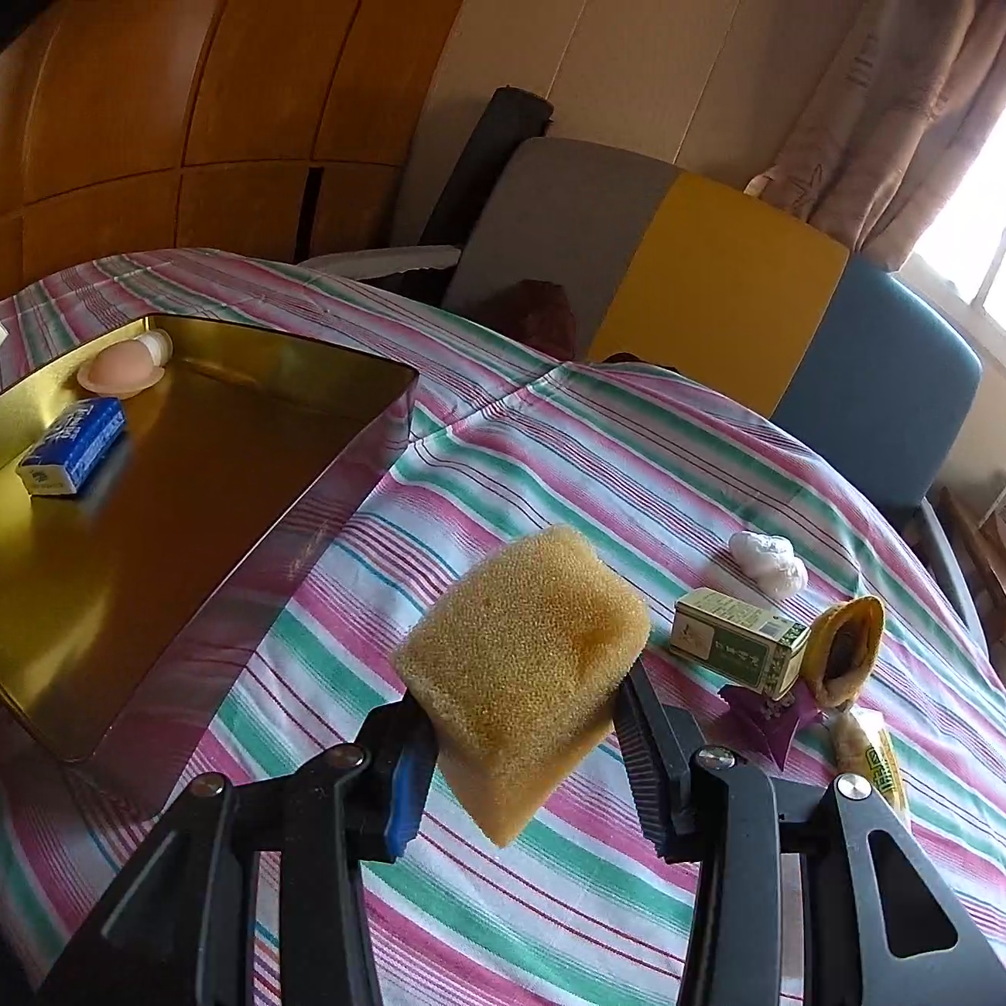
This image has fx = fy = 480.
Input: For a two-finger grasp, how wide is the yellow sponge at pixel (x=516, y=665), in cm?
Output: It's about 5.7 centimetres across.
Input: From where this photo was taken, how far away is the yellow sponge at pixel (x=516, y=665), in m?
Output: About 0.094 metres.
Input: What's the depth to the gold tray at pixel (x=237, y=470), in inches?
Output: Somewhere near 9.7 inches.
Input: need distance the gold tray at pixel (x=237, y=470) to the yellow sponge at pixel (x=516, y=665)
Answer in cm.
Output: Best guess: 24.0 centimetres.
